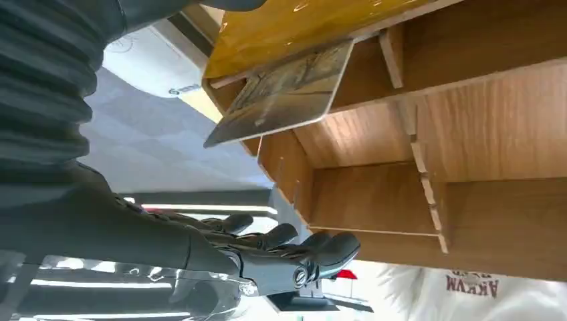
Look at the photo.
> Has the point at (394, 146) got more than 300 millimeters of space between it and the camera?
nope
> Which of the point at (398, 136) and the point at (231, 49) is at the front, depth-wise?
The point at (231, 49).
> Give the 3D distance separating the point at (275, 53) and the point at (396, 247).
Around 170 millimeters, point to point.
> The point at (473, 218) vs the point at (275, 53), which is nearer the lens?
Should be the point at (275, 53).
